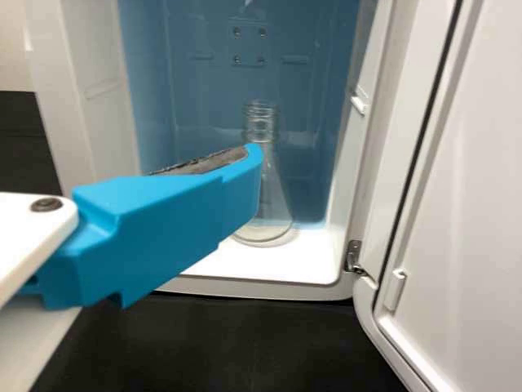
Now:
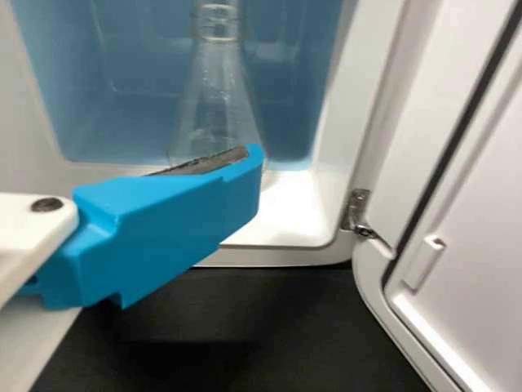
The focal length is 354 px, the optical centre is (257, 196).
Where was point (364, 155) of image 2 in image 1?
[354, 214]
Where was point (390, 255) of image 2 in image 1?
[375, 286]
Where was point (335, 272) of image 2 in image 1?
[342, 307]
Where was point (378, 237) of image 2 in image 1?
[367, 274]
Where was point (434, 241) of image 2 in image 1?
[399, 273]
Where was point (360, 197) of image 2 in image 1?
[355, 246]
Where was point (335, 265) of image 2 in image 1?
[342, 301]
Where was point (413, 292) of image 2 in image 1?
[393, 314]
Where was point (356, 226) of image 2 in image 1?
[352, 267]
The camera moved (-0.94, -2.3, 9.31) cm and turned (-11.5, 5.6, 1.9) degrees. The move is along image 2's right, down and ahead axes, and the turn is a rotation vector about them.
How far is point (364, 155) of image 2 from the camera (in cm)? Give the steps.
In image 1: (354, 214)
Lens distortion: small
With the camera's turn undone = (354, 214) rotated by (11.5, -5.6, -1.9) degrees = (318, 140)
Shift in x = 318 - 364 = -46 px
Pixels from centre = 318 - 257 = 61 px
Depth = (focal length * move right - pixels from centre * move ahead) / shift = (354 * (-0.94) - 61 * 9.31) / (-46) = (-332.76 - 567.91) / (-46) = -900.67 / (-46) = 19.6 cm
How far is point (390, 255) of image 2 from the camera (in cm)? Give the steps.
In image 1: (375, 286)
Lens distortion: small
With the camera's turn undone = (375, 286) rotated by (11.5, -5.6, -1.9) degrees = (336, 209)
Shift in x = 336 - 390 = -54 px
Pixels from centre = 336 - 257 = 79 px
Depth = (focal length * move right - pixels from centre * move ahead) / shift = (354 * (-0.94) - 79 * 9.31) / (-54) = (-332.76 - 735.49) / (-54) = -1068.25 / (-54) = 19.8 cm
